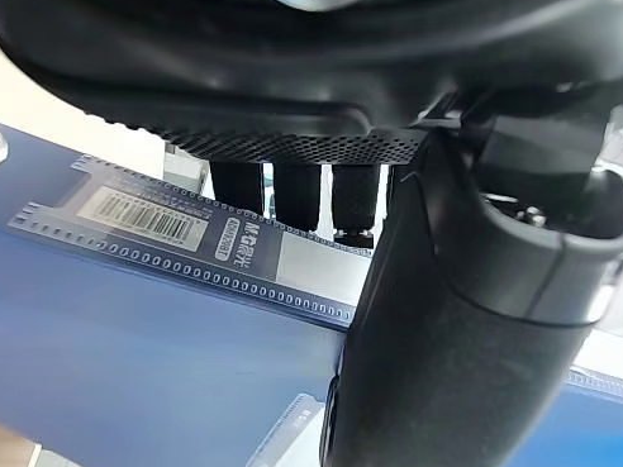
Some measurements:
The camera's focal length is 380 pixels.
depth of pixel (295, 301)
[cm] ~10.6 cm
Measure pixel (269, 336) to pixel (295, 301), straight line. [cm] ~1.2 cm
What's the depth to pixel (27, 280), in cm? ~11.1 cm
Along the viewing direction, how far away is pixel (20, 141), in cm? ~11.8 cm
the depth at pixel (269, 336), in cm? ~10.7 cm
